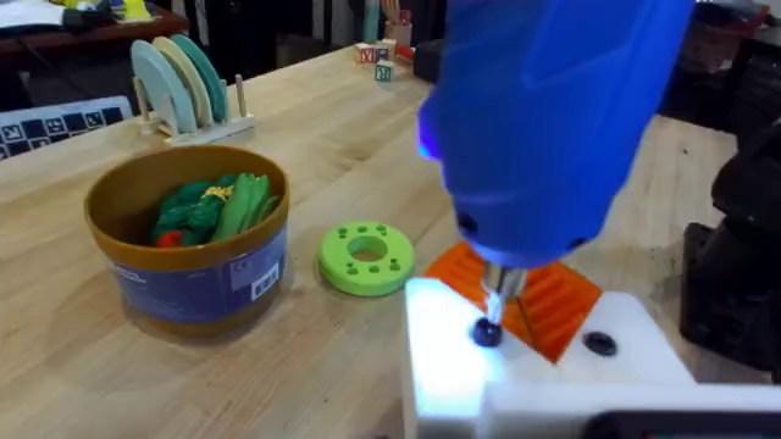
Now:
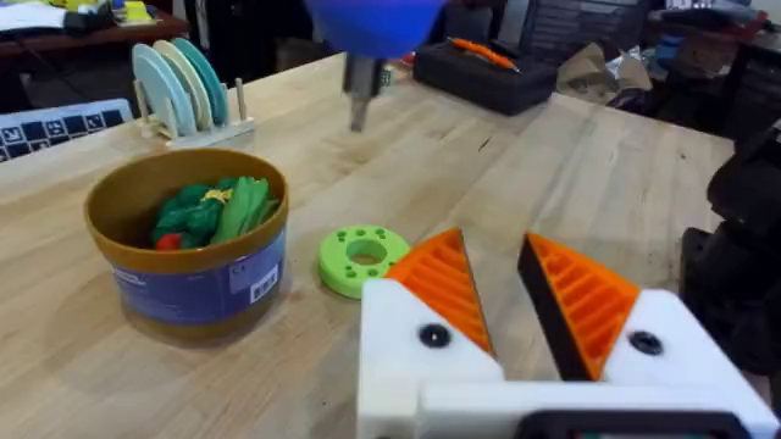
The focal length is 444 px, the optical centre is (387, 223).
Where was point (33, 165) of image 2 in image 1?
[33, 163]
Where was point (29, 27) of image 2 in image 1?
[28, 24]
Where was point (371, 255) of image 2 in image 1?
[372, 252]
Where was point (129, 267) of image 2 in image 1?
[130, 265]
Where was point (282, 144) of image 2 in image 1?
[282, 141]
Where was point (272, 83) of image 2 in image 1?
[272, 80]
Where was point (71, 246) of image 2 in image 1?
[71, 244]
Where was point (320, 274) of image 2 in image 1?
[321, 271]
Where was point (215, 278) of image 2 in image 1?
[216, 276]
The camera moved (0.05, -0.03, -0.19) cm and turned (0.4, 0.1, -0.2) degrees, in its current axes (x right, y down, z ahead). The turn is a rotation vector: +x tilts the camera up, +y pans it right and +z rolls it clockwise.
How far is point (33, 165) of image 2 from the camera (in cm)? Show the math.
Same point in image 1: (33, 163)
Lens distortion: small
Corrected for the turn = (33, 163) rotated by (-0.4, -0.1, 0.2) degrees = (32, 165)
Disparity in x = 32 − 33 = -1 px, too small to triangulate
Estimated depth ≈ 50.9 cm
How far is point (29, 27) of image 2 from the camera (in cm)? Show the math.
Same point in image 1: (28, 24)
Lens distortion: small
Corrected for the turn = (28, 24) rotated by (-0.4, -0.1, 0.2) degrees = (29, 26)
Disparity in y = 26 − 27 = -1 px, too small to triangulate
Estimated depth ≈ 115.0 cm
